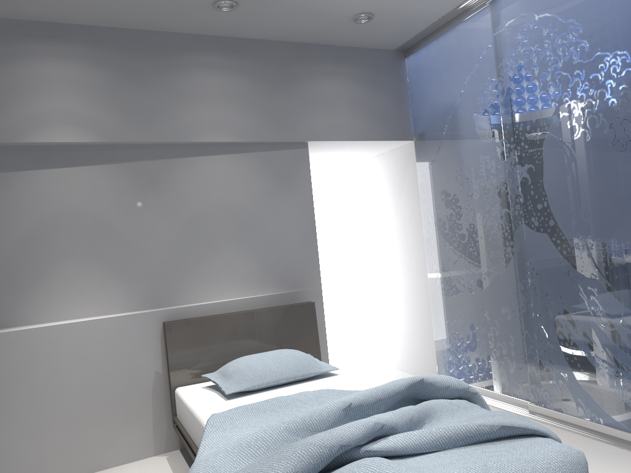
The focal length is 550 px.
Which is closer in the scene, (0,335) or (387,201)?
(0,335)

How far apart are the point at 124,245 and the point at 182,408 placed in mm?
1127

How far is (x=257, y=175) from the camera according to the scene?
3.95 metres

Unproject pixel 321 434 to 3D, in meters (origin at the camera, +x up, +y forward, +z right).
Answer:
(-0.65, 1.79, 0.02)

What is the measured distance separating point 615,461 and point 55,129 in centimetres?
362

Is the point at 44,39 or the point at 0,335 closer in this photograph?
the point at 0,335

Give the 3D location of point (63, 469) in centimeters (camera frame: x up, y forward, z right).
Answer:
(-135, 316, -146)

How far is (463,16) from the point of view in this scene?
3814 mm

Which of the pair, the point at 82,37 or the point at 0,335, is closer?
the point at 0,335

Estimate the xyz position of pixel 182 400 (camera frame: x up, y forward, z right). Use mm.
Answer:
(-934, 3120, -758)

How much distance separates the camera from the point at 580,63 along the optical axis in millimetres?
2958

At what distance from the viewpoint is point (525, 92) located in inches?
131

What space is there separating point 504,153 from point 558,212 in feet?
1.93

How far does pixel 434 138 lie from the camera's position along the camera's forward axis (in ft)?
13.9

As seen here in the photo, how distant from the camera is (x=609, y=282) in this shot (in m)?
2.91

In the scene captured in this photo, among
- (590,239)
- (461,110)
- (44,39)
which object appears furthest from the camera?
(461,110)

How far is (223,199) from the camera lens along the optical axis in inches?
151

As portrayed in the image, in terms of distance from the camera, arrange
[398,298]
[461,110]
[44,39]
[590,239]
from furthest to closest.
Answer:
[398,298]
[461,110]
[44,39]
[590,239]

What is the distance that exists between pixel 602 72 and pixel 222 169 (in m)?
2.41

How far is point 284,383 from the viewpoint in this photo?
3.15 m

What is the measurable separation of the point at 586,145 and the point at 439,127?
136 cm

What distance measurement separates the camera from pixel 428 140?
4.30 meters

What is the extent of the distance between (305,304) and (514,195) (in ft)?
5.12
